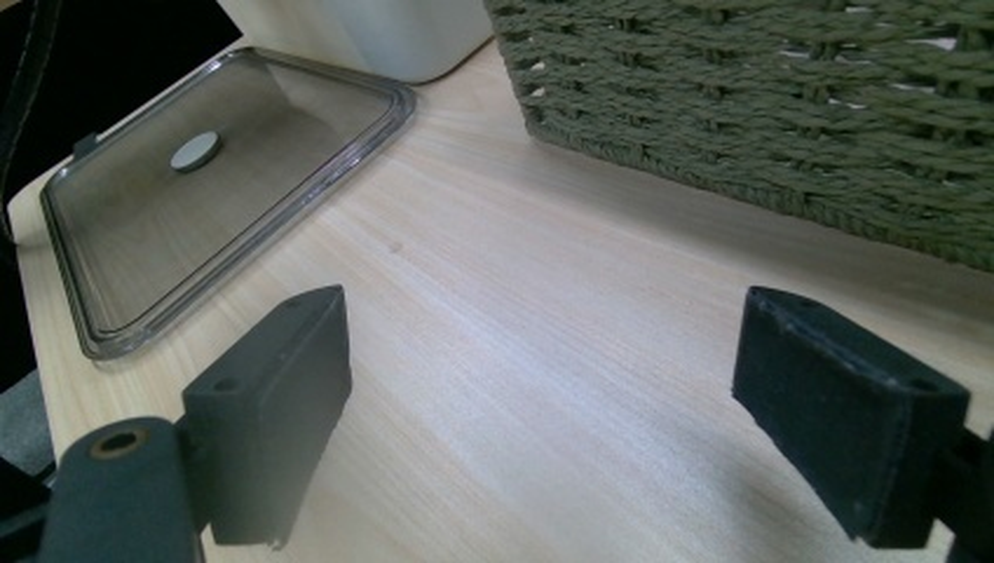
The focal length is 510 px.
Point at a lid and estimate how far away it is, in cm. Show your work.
Location: (221, 160)
Edges: (67, 286), (331, 69)
Size in pixels = √((331 - 67)² + (286 - 69)²) = 342 px
True size ≈ 20.4 cm
Depth = focal length × true size / size in pixels = 510 × 20.4 / 342 = 30.4 cm
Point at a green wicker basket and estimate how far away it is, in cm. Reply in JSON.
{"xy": [805, 106], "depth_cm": 12.9}
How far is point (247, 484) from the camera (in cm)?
6.6
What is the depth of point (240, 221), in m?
0.267
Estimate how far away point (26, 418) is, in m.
1.310
